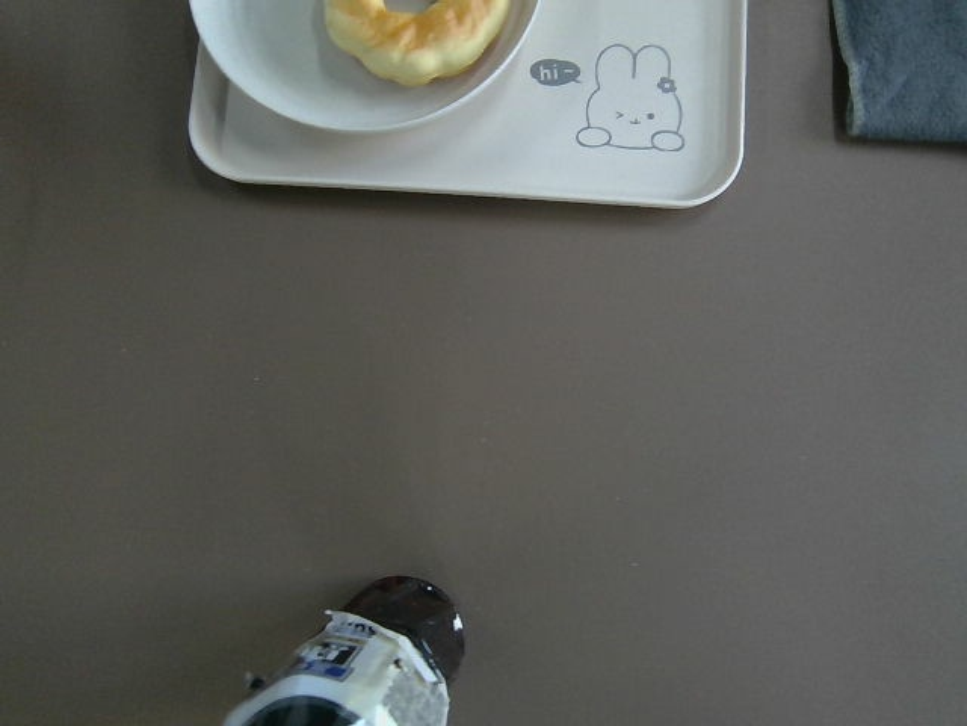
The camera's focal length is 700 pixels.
**Question:** I'd like to know the width of the drawn rabbit.
**Answer:** 0.048m

